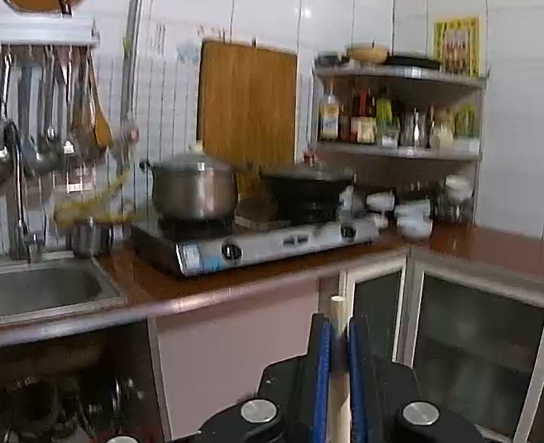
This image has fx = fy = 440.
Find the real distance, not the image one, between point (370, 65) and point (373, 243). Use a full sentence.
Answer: The real-world distance between point (370, 65) and point (373, 243) is approximately 2.4ft.
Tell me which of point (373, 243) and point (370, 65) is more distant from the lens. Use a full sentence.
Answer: Looking at point (373, 243) and point (370, 65), the one further back is point (370, 65).
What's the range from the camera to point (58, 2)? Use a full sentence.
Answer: Along the camera's viewing axis, point (58, 2) is 3.7ft out.
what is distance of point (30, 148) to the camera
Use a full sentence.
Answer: Point (30, 148) appears at a camera distance of 3.7ft.
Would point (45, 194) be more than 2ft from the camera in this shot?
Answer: yes
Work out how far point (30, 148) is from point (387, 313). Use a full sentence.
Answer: The real-world distance between point (30, 148) and point (387, 313) is approximately 4.1ft.
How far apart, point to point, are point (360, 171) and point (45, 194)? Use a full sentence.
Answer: The Euclidean distance from point (360, 171) to point (45, 194) measures 4.5ft.
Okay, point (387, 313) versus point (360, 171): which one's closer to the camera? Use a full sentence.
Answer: The nearer to the camera, of point (387, 313) and point (360, 171), is point (387, 313).
